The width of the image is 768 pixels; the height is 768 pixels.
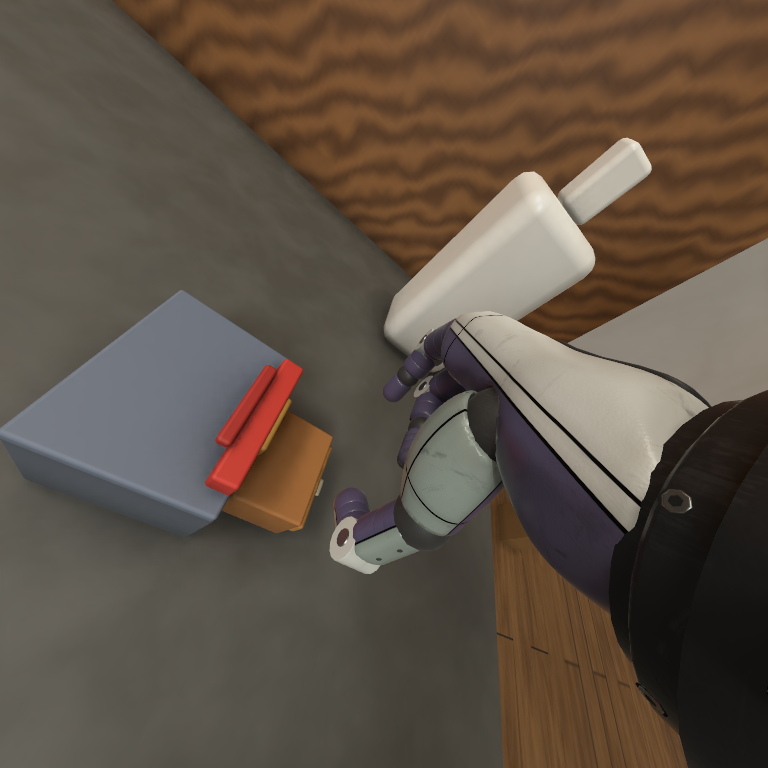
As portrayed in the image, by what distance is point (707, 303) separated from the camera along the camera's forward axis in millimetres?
1194

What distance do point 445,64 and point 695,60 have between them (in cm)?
24.7

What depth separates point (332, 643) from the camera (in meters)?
0.196

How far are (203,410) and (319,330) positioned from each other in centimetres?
18.6

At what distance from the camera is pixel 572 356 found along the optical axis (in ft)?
0.239

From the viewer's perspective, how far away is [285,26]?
0.337 metres

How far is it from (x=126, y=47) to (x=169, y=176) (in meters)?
0.192

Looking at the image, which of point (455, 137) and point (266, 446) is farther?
point (455, 137)

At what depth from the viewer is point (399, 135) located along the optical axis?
38.6cm

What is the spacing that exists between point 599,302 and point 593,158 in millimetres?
211

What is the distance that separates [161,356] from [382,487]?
202 mm

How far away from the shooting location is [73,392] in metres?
0.120

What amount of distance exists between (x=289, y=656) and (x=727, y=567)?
22.5 cm

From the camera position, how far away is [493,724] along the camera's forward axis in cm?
24.1

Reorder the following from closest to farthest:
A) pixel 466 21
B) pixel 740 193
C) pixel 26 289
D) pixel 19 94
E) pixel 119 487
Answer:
pixel 119 487 < pixel 26 289 < pixel 19 94 < pixel 466 21 < pixel 740 193

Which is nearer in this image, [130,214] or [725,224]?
[130,214]

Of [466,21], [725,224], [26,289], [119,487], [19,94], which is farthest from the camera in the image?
[725,224]

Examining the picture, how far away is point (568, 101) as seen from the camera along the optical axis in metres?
0.336

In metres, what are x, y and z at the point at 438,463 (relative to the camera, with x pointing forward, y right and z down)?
(0.085, 0.015, 0.023)

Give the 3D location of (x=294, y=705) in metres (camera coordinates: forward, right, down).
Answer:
(0.170, -0.051, 0.182)

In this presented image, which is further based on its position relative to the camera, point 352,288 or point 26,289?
point 352,288

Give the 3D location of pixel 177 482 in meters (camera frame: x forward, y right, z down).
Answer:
(0.128, -0.088, 0.042)

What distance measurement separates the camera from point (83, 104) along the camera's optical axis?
26.1 centimetres
